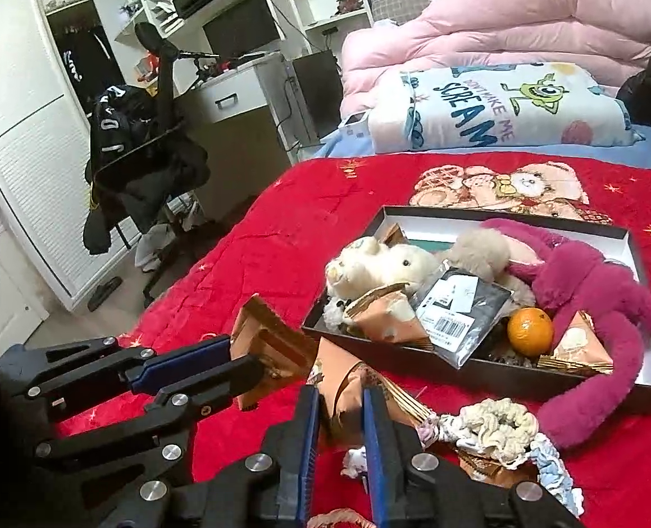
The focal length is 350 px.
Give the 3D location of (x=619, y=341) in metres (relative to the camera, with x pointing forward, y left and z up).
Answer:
(0.168, -0.200, -0.046)

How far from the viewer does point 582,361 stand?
17.8cm

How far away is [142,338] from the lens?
1.450ft

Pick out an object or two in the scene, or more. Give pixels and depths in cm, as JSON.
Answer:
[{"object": "box", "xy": [491, 370], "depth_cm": 21.8}]

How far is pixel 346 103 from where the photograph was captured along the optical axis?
3.532ft

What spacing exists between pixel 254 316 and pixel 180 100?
1.642m

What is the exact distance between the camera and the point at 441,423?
0.194 m

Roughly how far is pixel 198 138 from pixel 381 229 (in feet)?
4.901

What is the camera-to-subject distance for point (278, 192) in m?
0.679

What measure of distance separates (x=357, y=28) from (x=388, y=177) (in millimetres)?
1083

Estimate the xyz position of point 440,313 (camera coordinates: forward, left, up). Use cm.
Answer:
(25.8, -9.0, -3.7)

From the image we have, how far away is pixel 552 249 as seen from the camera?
0.252 metres

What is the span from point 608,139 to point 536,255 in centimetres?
55.2

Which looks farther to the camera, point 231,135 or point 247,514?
point 231,135

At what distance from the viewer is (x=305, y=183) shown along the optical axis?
2.185 ft

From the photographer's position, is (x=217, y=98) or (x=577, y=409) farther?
(x=217, y=98)

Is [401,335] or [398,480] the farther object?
[401,335]

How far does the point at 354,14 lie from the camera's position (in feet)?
3.887
